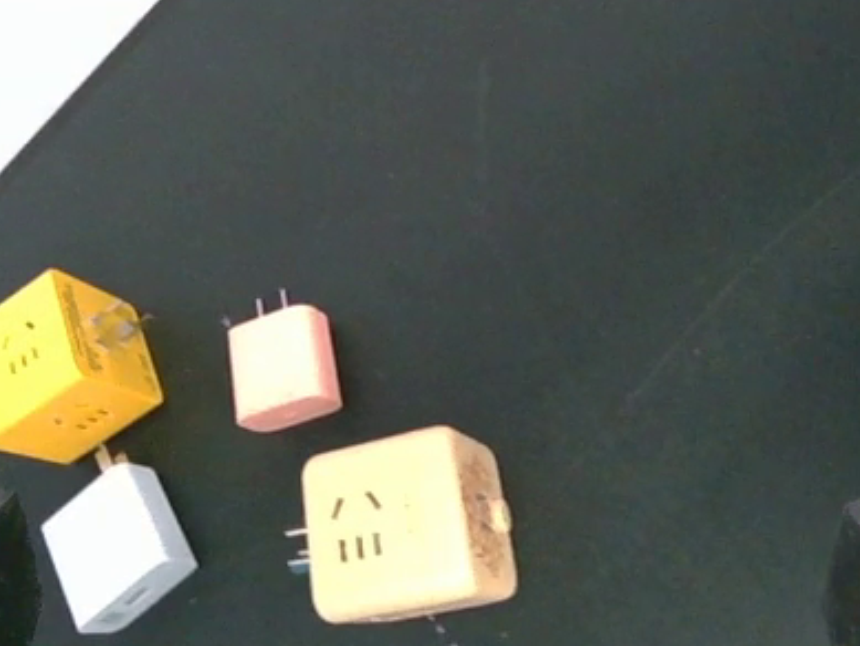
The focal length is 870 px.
Distance from the end of the fingers to the white adapter at x=118, y=543, please. Around 0.307 m to the white adapter at x=118, y=543.
Measure the gap from the fingertips to the beige socket cube at x=407, y=509. I'd put it at 0.199 m.
Tell me whether the jaws would still fall short of the yellow cube at x=54, y=366 once pushed 0.2 m along their axis. Return a boolean. true
In the photo, does the yellow cube at x=54, y=366 appear to the left of the hand? Return a boolean. true
